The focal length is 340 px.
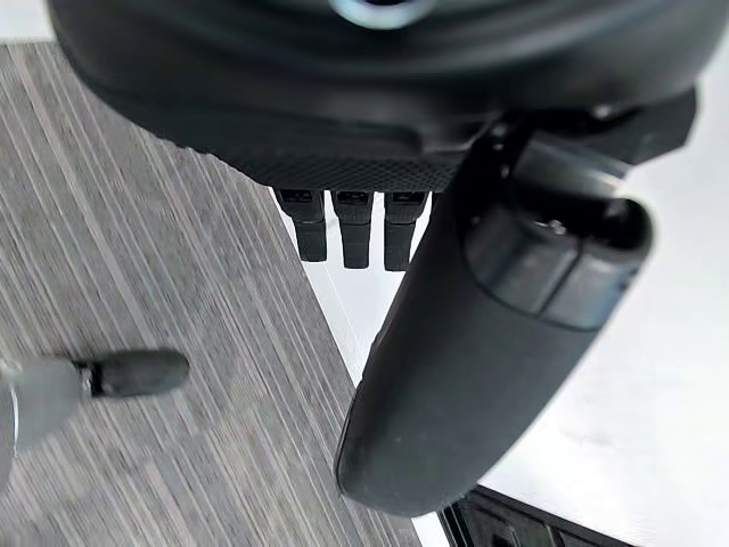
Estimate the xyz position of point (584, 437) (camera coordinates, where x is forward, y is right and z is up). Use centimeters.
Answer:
(29.4, 18.1, -13.2)

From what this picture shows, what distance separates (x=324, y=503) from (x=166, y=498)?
24.5 cm

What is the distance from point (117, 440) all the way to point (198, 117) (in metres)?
0.57

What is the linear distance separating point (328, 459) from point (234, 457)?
161mm

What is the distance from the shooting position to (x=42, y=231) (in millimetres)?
454

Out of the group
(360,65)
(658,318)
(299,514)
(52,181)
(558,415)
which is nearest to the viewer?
(360,65)

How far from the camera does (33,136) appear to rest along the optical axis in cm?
46.3

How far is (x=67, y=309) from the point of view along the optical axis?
17.91 inches

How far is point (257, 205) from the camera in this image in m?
0.61

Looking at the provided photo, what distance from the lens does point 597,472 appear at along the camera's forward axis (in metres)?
0.30

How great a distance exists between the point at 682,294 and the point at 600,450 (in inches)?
6.31

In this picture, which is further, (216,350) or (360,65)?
(216,350)

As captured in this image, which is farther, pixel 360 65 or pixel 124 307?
pixel 124 307

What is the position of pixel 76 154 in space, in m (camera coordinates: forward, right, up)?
(0.486, -0.437, 0.191)

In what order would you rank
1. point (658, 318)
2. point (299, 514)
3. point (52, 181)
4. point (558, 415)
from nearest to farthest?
point (658, 318)
point (558, 415)
point (52, 181)
point (299, 514)

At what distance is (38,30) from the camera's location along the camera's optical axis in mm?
459

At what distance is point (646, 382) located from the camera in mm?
238

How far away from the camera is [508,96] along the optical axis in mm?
45

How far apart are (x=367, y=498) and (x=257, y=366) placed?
1.783 feet

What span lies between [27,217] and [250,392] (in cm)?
38.8

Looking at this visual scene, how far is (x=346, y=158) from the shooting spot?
0.229 feet

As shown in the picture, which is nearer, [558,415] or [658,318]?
[658,318]

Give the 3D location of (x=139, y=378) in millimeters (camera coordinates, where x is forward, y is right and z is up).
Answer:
(478, -339, -131)
